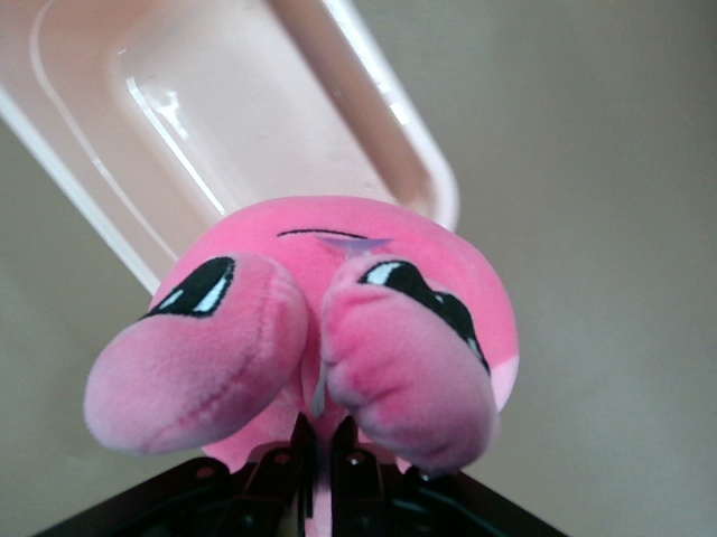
(1) How far away from the viewer does the point at (17,225) sit?
A) 990 millimetres B) 457 millimetres
Solution: B) 457 millimetres
(2) I need the actual distance from the point at (233,196) to the point at (76,242), not the on-screen one.
A) 296 millimetres B) 181 millimetres
Solution: B) 181 millimetres
(3) Give me the depth of the point at (528,355).
A) 504 millimetres B) 1914 millimetres C) 983 millimetres
Solution: A) 504 millimetres
(4) Does the point at (236,482) or the point at (233,196) sit farther from the camera?
A) the point at (236,482) B) the point at (233,196)
Solution: B) the point at (233,196)
(5) Find the distance between the point at (551,169) and the camera.
A) 447 millimetres B) 236 millimetres
Solution: A) 447 millimetres
(6) Estimate the camera's range to the point at (117,91).
A) 418 millimetres B) 242 millimetres C) 140 millimetres
Solution: A) 418 millimetres
